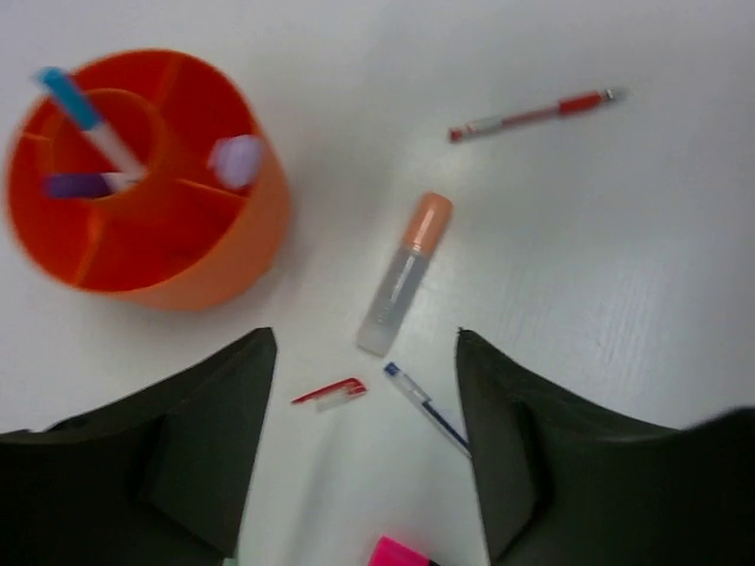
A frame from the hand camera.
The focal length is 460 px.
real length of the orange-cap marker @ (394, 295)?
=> Roughly 4.6 inches.
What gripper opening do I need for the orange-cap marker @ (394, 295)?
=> Somewhere near 0.9 inches.
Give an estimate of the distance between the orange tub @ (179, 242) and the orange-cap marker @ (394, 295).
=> Roughly 5.6 inches.
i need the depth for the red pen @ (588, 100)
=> 13.5 inches from the camera.
